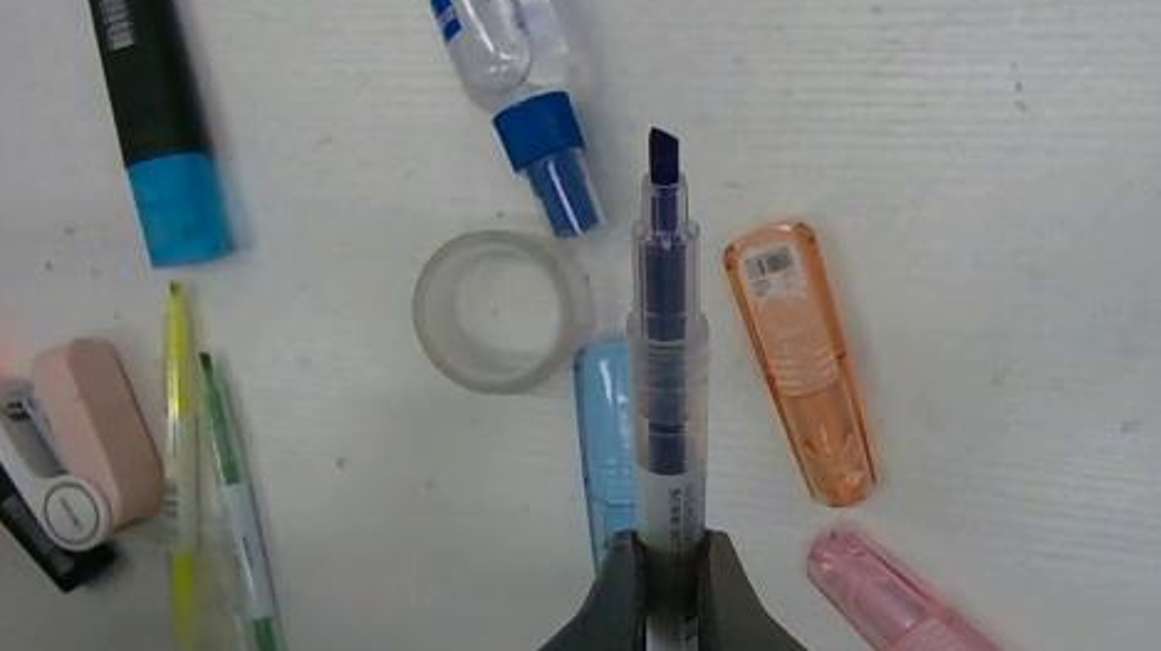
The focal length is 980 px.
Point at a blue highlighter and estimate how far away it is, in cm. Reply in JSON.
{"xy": [154, 95], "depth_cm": 29.8}
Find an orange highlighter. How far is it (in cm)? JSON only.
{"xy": [776, 268], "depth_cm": 27.5}
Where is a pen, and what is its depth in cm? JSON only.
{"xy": [664, 318], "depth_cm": 11.5}
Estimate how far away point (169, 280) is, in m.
0.326
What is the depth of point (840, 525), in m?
0.299
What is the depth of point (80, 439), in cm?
31.6
